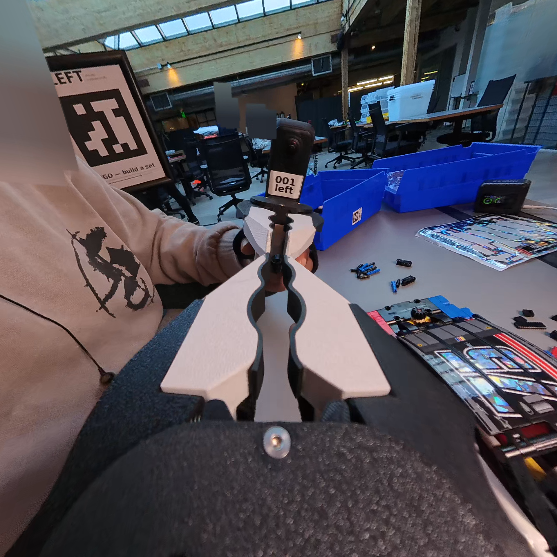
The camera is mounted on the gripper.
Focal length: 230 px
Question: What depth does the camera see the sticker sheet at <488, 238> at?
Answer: 15.9 in

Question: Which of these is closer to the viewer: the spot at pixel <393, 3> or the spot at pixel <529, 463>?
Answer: the spot at pixel <529, 463>

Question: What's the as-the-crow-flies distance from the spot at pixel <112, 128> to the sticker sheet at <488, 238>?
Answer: 35.0 in

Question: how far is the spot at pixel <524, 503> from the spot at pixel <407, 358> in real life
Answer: 4.7 in

